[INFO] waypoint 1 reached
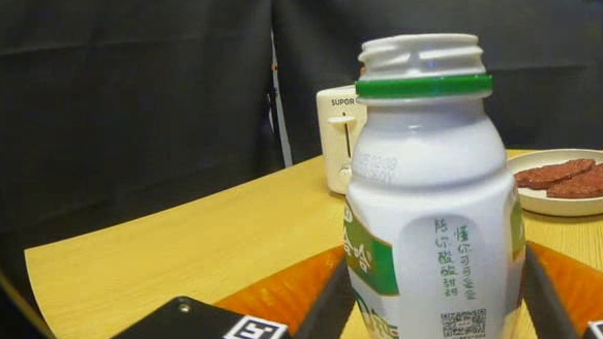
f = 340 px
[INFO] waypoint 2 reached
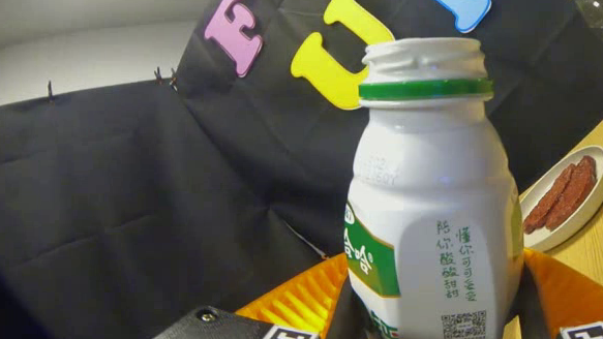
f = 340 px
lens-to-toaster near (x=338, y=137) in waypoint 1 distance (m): 0.42
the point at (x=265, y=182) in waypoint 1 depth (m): 0.60
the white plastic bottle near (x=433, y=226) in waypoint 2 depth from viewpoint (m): 0.08
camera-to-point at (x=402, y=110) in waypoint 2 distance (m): 0.09
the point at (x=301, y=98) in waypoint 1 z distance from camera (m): 0.93
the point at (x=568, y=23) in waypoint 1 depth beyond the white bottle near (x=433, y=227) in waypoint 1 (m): 0.38
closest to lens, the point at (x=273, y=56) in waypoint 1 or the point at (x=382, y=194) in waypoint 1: point at (x=382, y=194) in waypoint 1
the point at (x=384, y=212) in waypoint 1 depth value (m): 0.10
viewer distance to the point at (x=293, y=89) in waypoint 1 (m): 0.94
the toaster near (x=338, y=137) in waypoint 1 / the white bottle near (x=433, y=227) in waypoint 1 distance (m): 0.33
